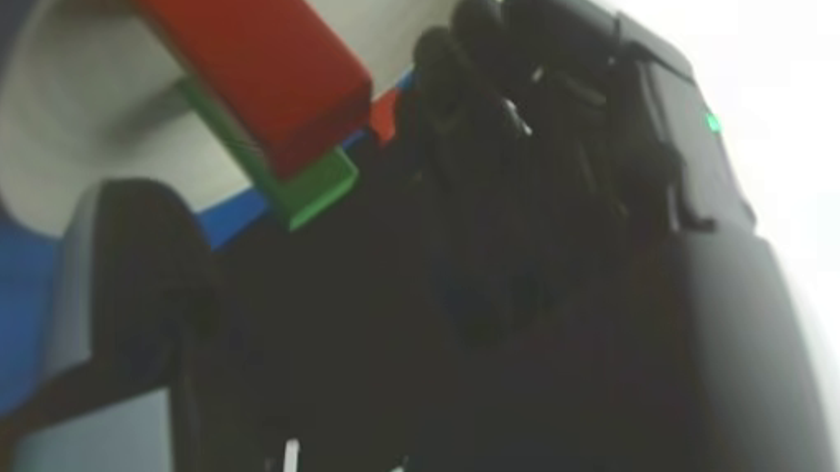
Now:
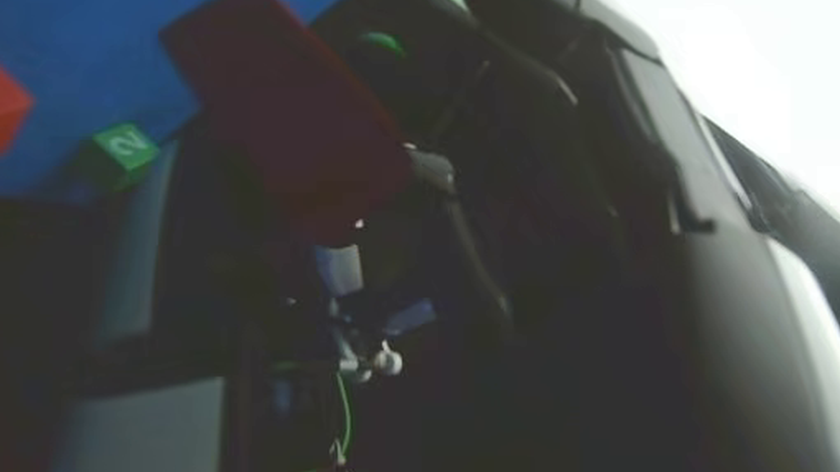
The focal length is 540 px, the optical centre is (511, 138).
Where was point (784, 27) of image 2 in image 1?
out of view
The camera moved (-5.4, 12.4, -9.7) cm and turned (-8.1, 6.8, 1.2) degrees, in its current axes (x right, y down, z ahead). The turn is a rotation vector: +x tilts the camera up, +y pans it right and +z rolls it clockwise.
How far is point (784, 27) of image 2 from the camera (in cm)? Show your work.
Match in image 1: out of view, so can't triangulate
Depth ~ 49.3 cm
